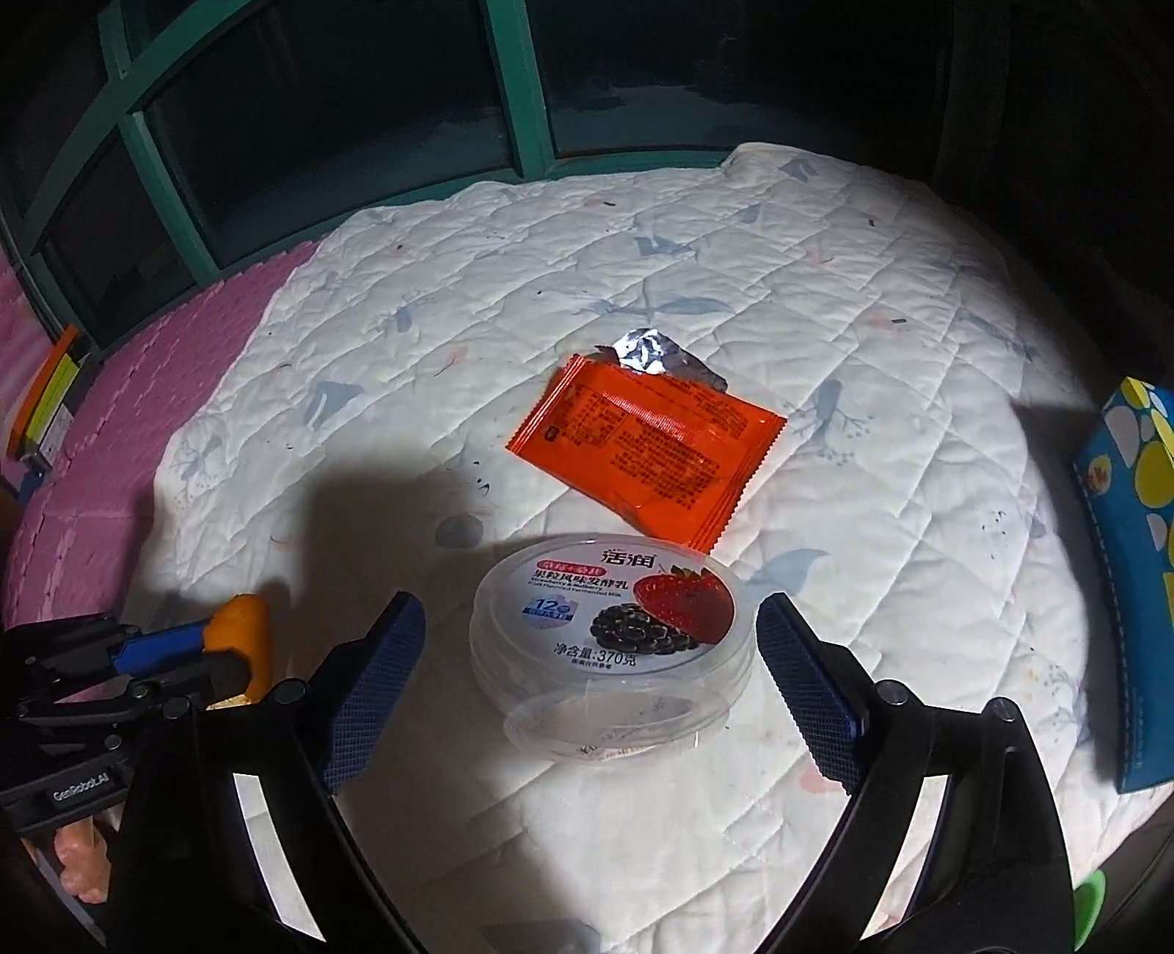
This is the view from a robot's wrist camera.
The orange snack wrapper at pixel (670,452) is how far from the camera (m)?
Its depth is about 0.199 meters.
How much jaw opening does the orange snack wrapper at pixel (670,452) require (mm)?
Somewhere near 70 millimeters.
